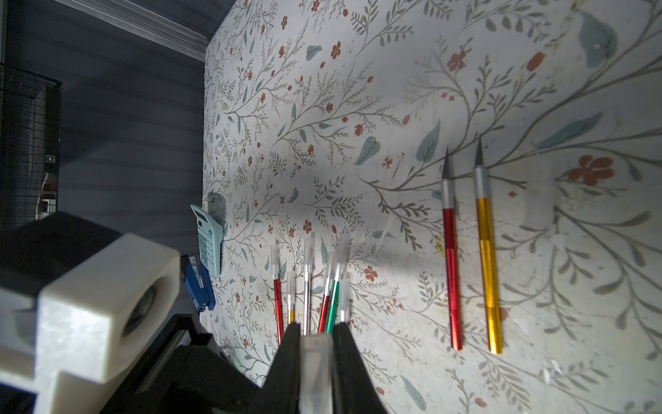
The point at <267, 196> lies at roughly 38 cm from the camera.
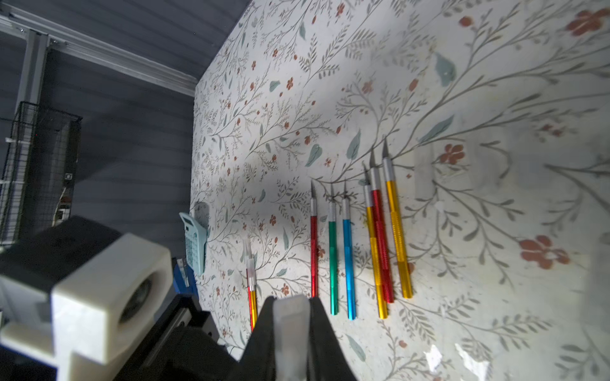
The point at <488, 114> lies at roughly 15 cm from the camera.
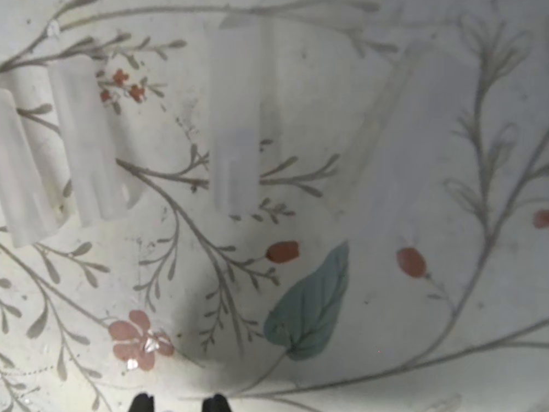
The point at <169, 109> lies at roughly 9 cm from the camera.
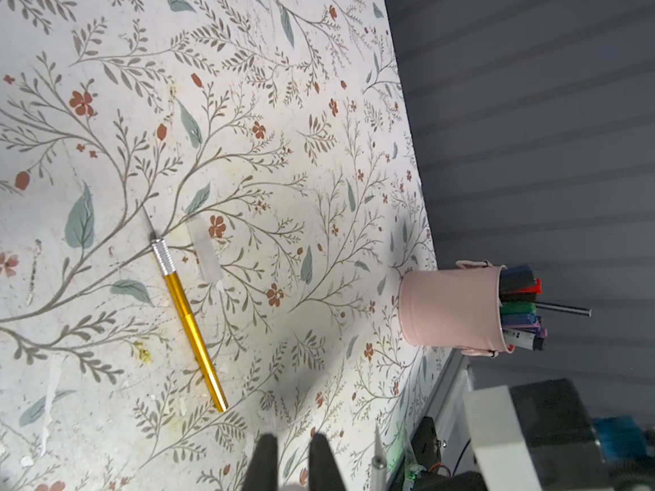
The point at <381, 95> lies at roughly 51 cm from the camera.
